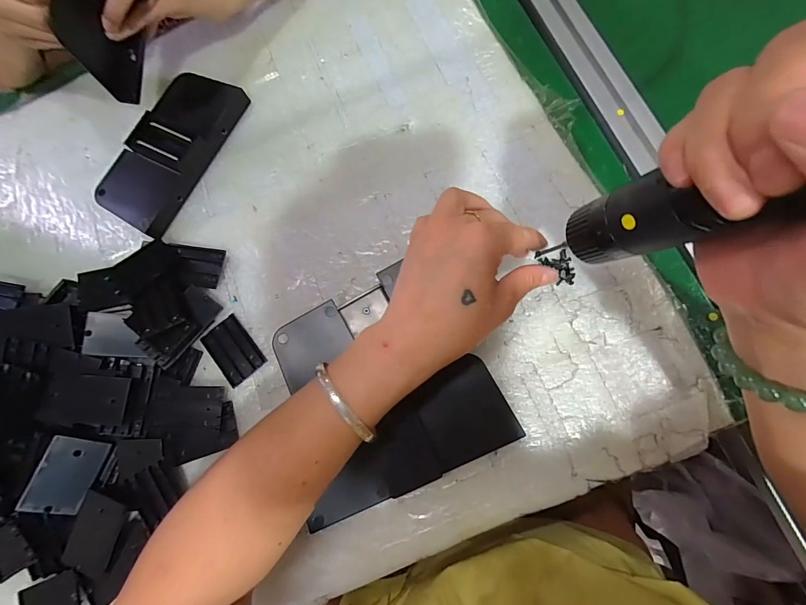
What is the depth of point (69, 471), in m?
0.27
